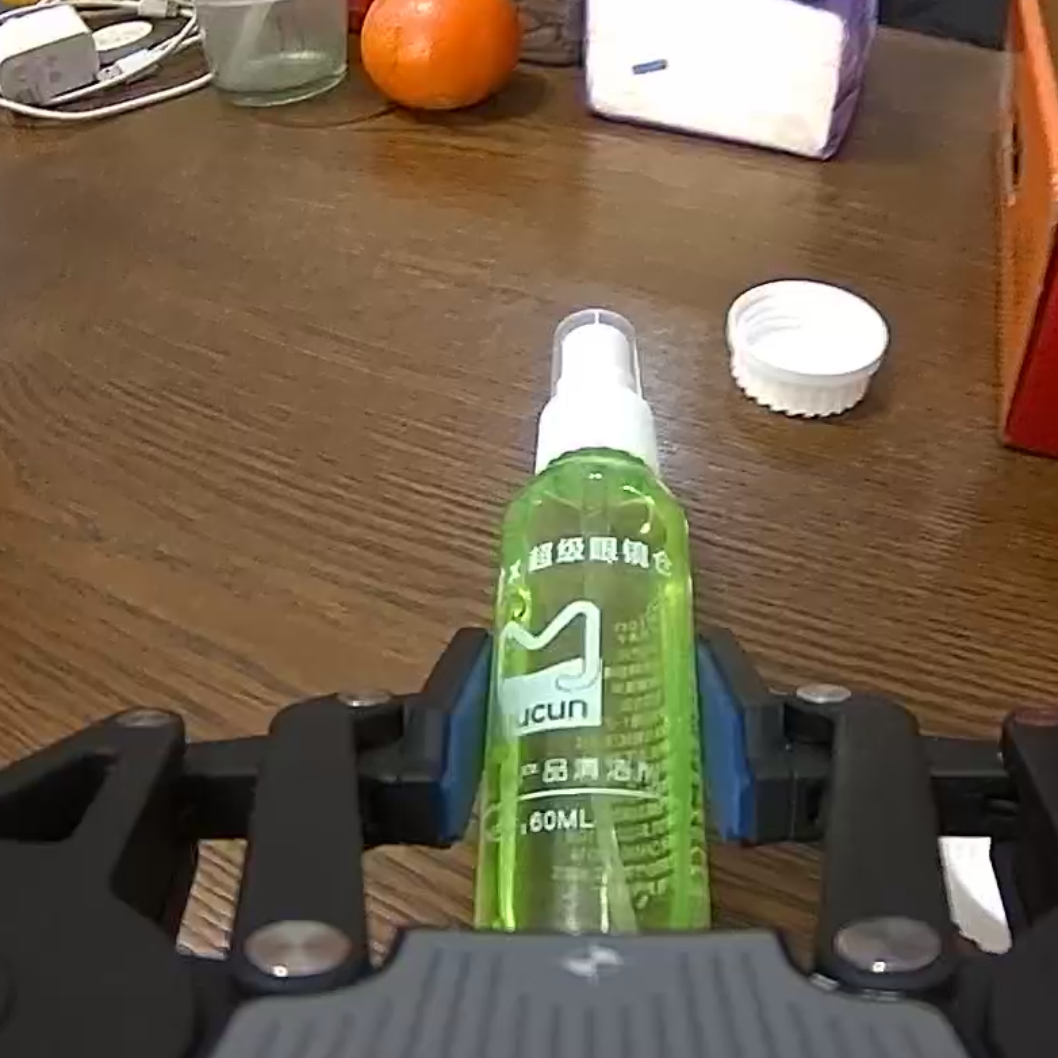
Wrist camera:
After rotating the image 180 degrees, is the white cap at (808, 348) on the left or right of the green spray bottle at (590, 769)?
left
If the picture were rotated 90 degrees clockwise, would the white cap at (808, 348) appear above or below the green spray bottle at (590, 769)?
below
Suppose a leash fixed at the camera lets a toy go as far as the white cap at (808, 348) at most. Could the toy get to the green spray bottle at (590, 769)?
yes
If someone wrongly assumed the green spray bottle at (590, 769) and the white cap at (808, 348) were equally far from the camera, would they overestimate or underestimate how big the green spray bottle at (590, 769) is compared with the white cap at (808, 348)?
overestimate
If the photo is revealed on screen with a downward wipe, which of the white cap at (808, 348) or the green spray bottle at (590, 769) shows up first?
the white cap
